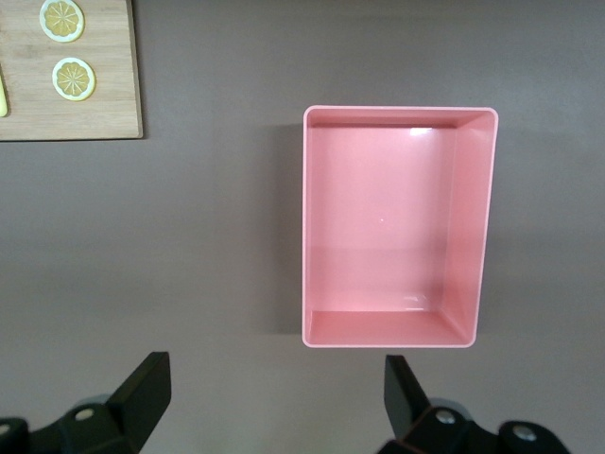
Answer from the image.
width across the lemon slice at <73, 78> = 2.4 in
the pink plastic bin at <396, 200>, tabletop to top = 3.7 in
